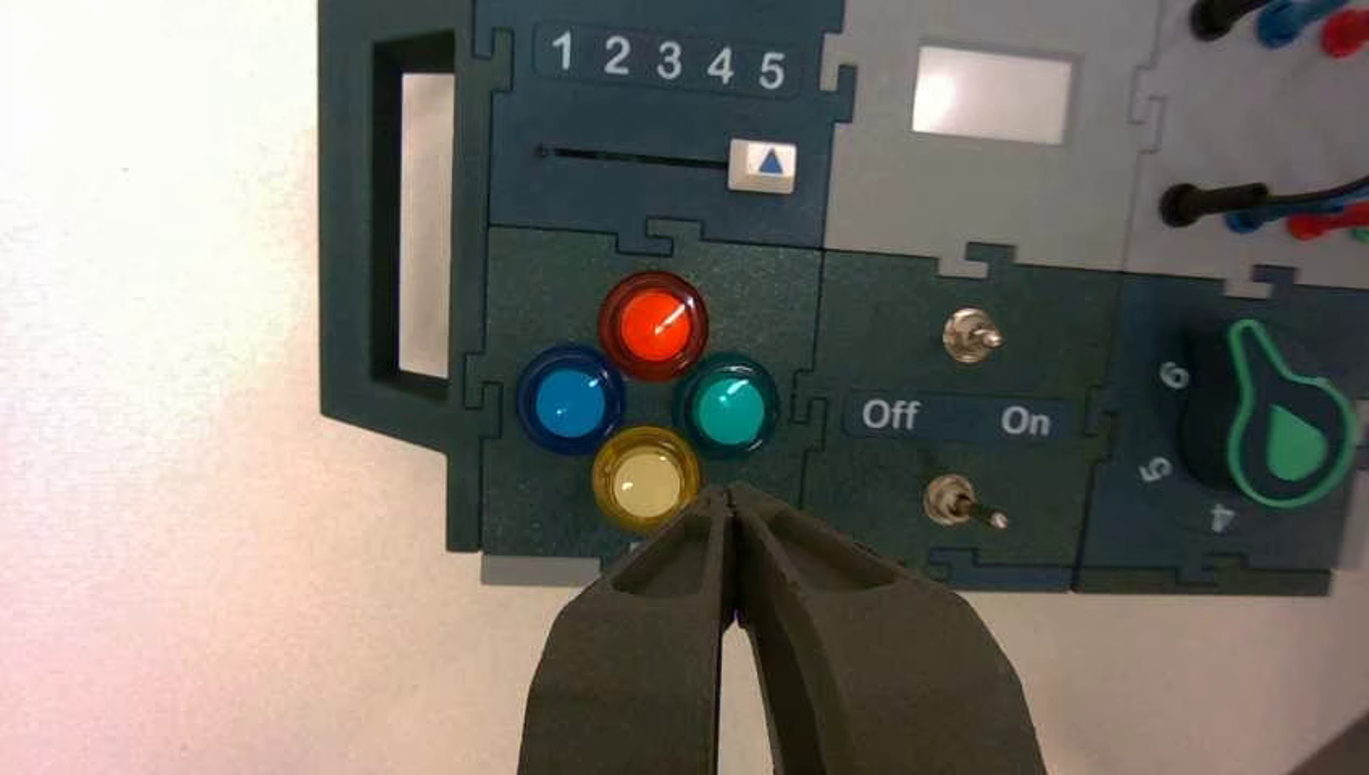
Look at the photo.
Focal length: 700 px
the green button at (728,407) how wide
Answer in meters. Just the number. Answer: 0.021
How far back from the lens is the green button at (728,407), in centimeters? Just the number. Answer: 20.6
